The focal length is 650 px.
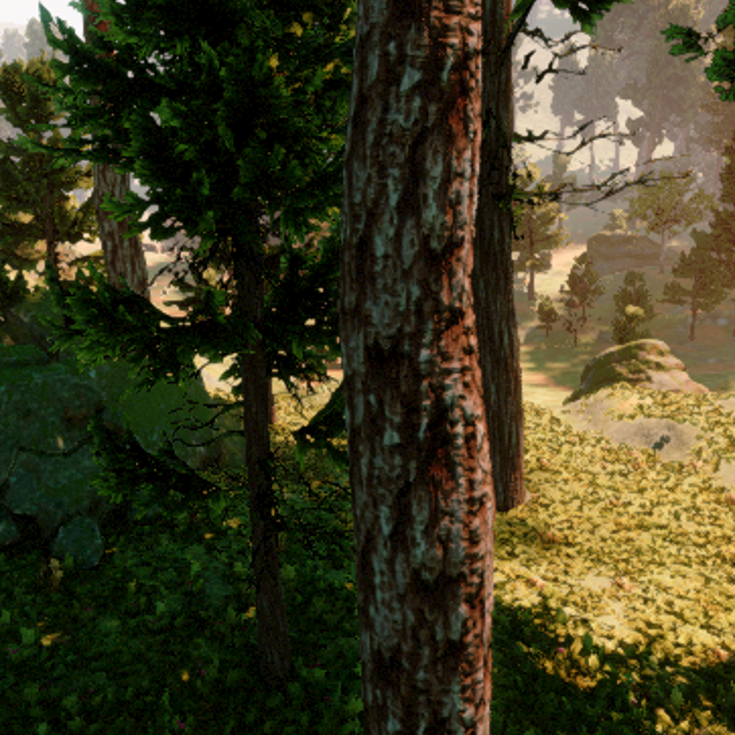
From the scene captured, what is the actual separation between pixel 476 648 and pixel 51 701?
7.19 m

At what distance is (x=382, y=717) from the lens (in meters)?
4.91

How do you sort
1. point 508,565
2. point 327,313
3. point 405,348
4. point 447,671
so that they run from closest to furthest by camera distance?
point 405,348
point 447,671
point 327,313
point 508,565

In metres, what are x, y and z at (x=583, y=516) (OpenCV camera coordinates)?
(6.62, 4.47, 21.77)

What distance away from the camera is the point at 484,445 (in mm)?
4412

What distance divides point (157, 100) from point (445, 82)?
4240 mm

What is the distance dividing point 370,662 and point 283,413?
3151 cm

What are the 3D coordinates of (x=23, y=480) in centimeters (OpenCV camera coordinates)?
(-745, 238, 1378)

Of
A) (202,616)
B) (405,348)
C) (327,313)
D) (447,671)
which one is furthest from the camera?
(202,616)

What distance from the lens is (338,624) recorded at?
12.3 m

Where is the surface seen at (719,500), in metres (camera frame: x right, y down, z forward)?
(10.56, 3.84, 21.54)

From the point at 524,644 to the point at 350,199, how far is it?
1014 cm

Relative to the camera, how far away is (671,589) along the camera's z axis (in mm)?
16661

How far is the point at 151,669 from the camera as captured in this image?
1028cm

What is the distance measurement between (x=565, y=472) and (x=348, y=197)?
23.3m

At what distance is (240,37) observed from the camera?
5.06 metres

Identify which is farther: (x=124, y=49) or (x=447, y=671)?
(x=124, y=49)

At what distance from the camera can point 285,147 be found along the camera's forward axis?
5.93 m

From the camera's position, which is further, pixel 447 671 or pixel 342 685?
pixel 342 685

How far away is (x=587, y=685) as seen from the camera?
434 inches

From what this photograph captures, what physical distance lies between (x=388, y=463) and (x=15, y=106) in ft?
118

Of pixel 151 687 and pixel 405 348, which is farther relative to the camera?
pixel 151 687

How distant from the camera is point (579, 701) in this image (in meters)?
10.6
